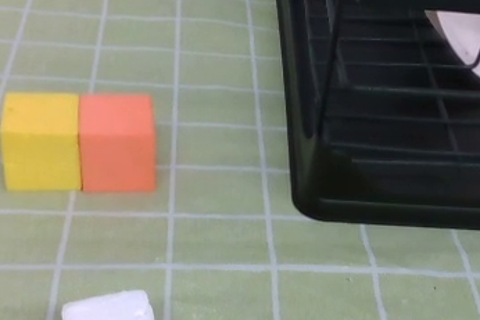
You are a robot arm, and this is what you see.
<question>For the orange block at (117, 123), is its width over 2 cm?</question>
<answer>Yes</answer>
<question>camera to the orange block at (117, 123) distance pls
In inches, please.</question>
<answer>16.3 in</answer>
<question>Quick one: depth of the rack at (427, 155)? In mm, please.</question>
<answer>423 mm</answer>
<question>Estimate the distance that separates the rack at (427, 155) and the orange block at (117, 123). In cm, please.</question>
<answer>15.6 cm</answer>
